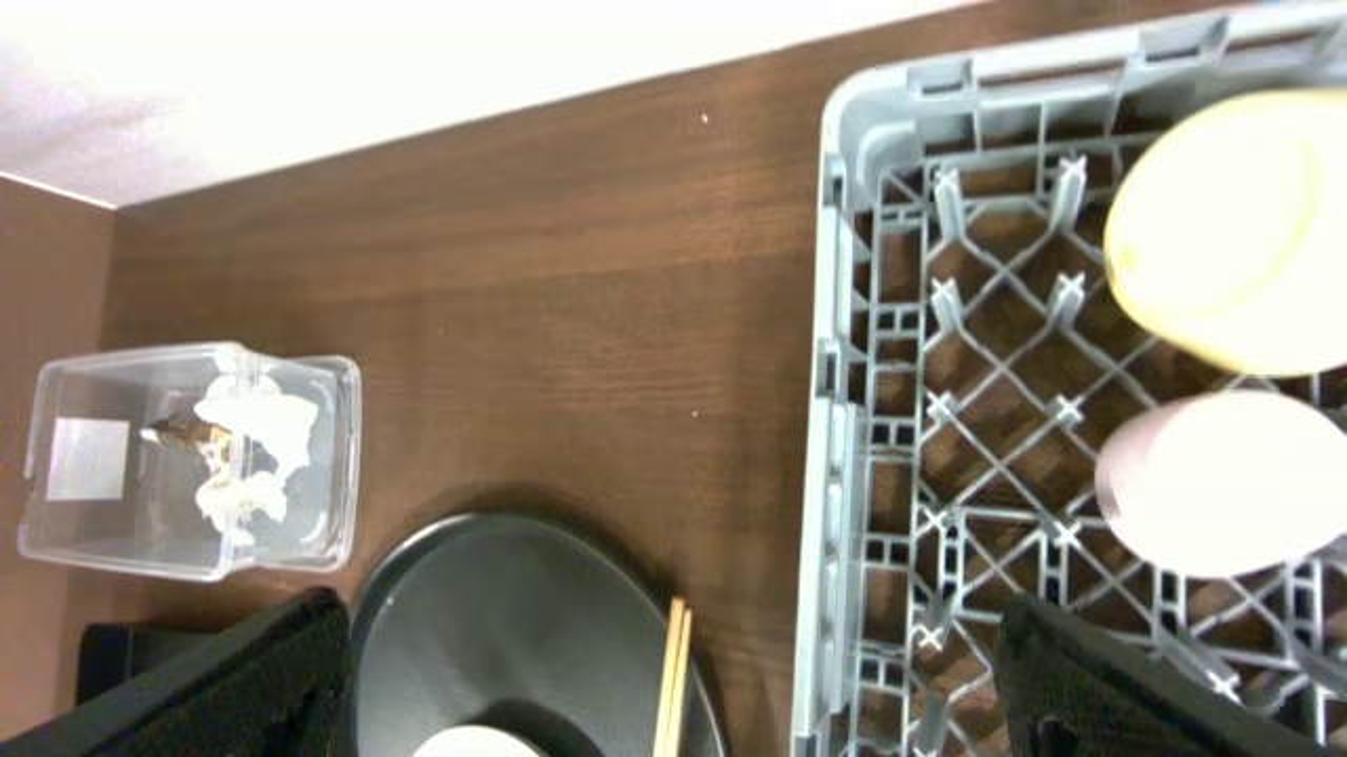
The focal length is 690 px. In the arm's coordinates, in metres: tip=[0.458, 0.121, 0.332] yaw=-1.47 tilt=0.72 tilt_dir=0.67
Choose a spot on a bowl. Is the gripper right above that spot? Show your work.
Bowl: pixel (1234, 221)
Where the gripper would land: (914, 523)
Error right in the picture ≈ 0.137 m
Error up in the picture ≈ 0.125 m
Picture right, in the arm's axes = (cos(yaw), sin(yaw)) = (cos(-1.47), sin(-1.47)) = (0.101, -0.995)
Picture up, in the arm's axes = (-sin(yaw), cos(yaw)) = (0.995, 0.101)
Move = error right × picture right + error up × picture up = 0.137 × (0.101, -0.995) + 0.125 × (0.995, 0.101) = (0.138, -0.124) m
New position = tip + move = (0.458, 0.121) + (0.138, -0.124) = (0.596, -0.003) m
Length of the move = √(0.138² + (-0.124)²) = 0.186 m
Lined up (within 0.02 m)? 0.186 ≥ 0.02, so no
